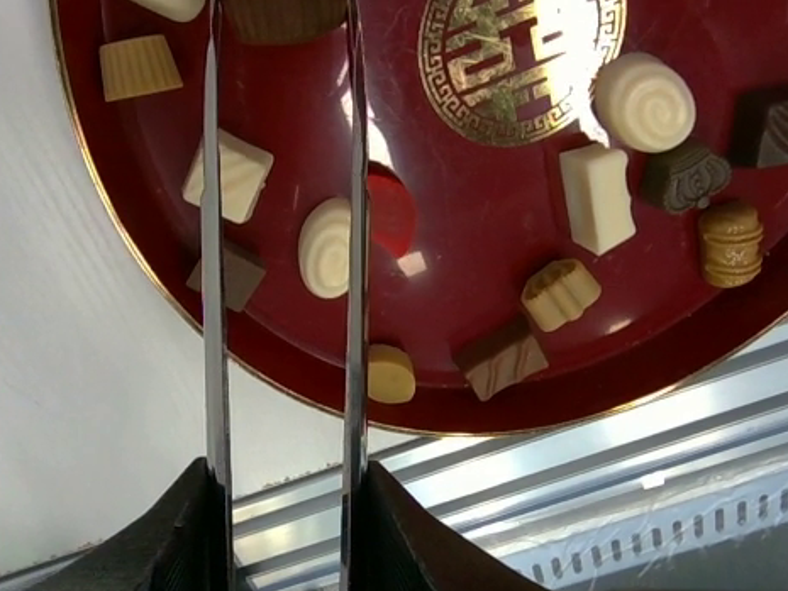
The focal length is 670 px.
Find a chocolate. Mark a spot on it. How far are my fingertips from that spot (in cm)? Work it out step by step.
Where the fingertips would meet: at (286, 478), depth ≈ 14.9 cm
Chocolate: at (780, 122), depth ≈ 22.8 cm
Ahead = object depth - fingertip depth = 22.8 - 14.9 = 7.9 cm
Right of the fingertips ≈ 16.9 cm
Down from the fingertips ≈ -11.3 cm
Total distance = √(ahead² + right² + down²) = √(7.9² + 16.9² + (-11.3)²) = 21.8 cm
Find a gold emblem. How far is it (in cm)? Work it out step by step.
Pixel: (512, 55)
Edge pixels: (419, 66), (600, 66)
Apparent size = 600 - 419 = 181 px
Physical size ≈ 6.4 cm
Distance = focal length × physical size / apparent size = 670 × 6.4 / 181 = 23.7 cm
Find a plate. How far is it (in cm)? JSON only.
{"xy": [482, 176], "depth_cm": 24.9}
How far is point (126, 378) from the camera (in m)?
0.293
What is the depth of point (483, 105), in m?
0.235
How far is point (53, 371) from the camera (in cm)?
29.0
